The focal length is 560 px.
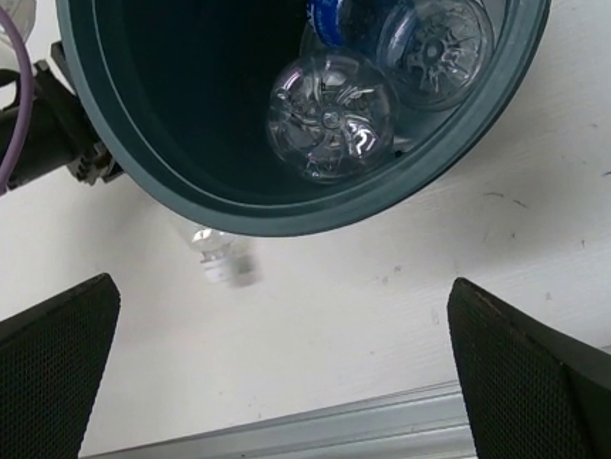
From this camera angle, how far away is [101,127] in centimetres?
27.7

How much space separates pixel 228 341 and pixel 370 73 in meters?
0.367

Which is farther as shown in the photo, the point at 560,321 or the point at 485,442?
the point at 560,321

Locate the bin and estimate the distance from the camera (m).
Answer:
(276, 208), 0.259 m

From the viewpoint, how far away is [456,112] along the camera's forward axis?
222 millimetres

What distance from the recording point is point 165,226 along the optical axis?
0.568m

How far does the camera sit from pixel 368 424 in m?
0.518

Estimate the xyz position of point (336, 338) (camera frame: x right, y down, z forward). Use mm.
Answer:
(28, 101, 516)

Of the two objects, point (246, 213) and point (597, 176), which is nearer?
point (246, 213)

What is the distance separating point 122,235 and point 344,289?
24.9 cm

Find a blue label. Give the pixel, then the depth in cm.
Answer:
[334, 3], 36.0 cm

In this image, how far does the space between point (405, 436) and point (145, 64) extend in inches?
15.29

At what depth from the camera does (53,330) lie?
0.371ft

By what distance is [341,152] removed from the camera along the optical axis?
10.27 inches

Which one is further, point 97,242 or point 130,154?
point 97,242

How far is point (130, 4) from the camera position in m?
0.303

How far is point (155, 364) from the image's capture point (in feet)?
1.958

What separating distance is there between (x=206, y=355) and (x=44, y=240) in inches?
9.32

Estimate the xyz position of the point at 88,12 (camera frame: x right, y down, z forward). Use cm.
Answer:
(-11.1, -11.1, 28.2)
